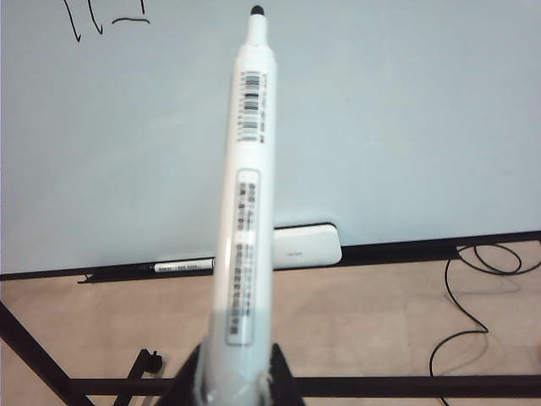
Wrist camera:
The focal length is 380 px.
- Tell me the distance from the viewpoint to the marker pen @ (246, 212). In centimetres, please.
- 10.2 centimetres
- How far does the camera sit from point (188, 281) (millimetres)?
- 1672 millimetres
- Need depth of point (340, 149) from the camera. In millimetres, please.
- 472 millimetres
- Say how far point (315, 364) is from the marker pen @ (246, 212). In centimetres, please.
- 119.5 centimetres
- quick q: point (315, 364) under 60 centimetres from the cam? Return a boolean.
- False
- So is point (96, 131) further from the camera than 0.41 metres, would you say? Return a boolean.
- True
